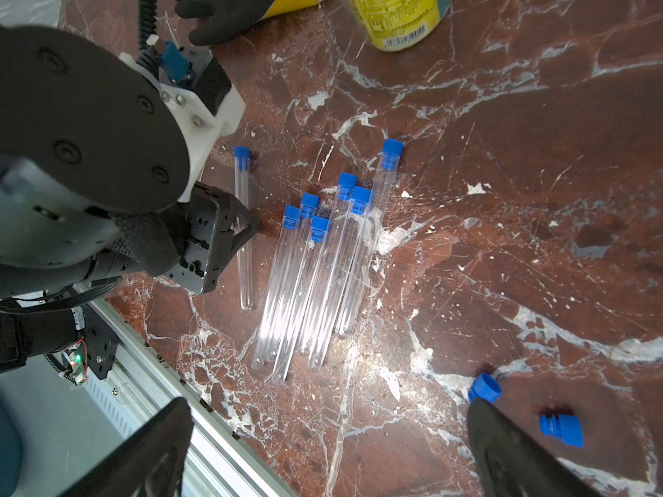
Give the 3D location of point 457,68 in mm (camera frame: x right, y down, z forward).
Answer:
(94, -125, 211)

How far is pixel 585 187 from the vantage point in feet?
0.59

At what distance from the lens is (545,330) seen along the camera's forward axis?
0.19 m

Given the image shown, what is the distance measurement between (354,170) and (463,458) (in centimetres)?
22.9

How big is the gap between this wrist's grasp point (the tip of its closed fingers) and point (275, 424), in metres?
0.23

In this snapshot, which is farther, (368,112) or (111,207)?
(368,112)

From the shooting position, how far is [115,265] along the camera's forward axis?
0.16m

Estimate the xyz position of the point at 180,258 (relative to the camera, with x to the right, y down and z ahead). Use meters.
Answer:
(-0.109, 0.007, 0.200)

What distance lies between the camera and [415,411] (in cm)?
22.7

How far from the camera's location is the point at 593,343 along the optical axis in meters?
0.18

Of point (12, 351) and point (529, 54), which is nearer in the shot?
point (529, 54)

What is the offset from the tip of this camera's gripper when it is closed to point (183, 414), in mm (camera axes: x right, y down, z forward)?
(-47, -1, -5)

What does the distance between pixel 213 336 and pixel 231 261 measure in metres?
0.09

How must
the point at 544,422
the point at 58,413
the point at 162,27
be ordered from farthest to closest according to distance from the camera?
the point at 58,413 → the point at 162,27 → the point at 544,422

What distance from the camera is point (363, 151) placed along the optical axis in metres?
0.24

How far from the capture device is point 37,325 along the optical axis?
0.39 m

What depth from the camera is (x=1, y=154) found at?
0.07 m

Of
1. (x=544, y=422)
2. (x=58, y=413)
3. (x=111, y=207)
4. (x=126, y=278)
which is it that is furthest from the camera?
(x=58, y=413)

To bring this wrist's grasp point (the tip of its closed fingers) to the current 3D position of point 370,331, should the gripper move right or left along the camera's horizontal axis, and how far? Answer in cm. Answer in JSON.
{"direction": "right", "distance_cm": 3.5}

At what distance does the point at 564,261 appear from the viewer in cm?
18.6

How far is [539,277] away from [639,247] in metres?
0.05

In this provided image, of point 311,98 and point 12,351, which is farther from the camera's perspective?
point 12,351

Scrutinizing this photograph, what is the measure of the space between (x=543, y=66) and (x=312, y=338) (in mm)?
260

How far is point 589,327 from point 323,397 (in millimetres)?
208

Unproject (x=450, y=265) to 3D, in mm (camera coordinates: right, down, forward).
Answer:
(90, 12, 215)

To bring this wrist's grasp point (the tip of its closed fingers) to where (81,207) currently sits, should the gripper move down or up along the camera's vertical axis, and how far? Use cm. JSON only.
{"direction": "up", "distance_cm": 6.3}

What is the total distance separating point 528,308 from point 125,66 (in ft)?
0.83
